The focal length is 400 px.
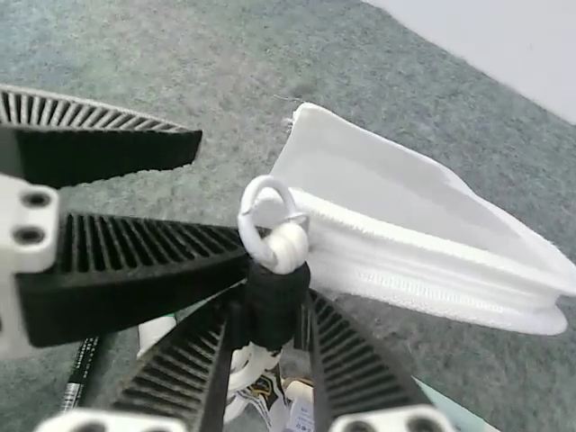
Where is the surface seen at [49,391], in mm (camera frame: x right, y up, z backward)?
(-131, -93, -215)

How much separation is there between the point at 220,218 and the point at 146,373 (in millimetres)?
194

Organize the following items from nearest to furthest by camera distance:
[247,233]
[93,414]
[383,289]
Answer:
[93,414], [247,233], [383,289]

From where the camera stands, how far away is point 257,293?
0.122m

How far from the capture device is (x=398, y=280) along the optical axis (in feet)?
0.531

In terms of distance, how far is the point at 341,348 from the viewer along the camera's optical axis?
3.94 inches

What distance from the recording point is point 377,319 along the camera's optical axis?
0.829ft

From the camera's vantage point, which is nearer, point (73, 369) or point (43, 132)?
point (43, 132)

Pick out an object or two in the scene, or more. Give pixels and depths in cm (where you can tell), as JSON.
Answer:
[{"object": "zip", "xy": [423, 269], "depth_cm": 16.6}, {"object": "pouch", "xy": [406, 207]}]

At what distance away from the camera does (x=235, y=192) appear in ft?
0.952

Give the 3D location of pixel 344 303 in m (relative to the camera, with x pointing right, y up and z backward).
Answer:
(0.030, -0.055, -0.256)

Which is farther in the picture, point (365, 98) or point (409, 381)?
point (365, 98)

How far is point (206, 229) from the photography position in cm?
13.0

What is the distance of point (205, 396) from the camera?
0.273ft

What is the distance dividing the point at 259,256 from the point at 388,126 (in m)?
0.252

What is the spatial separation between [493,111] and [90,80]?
1.127 feet

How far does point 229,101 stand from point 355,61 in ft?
0.422

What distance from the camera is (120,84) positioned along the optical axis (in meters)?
0.332
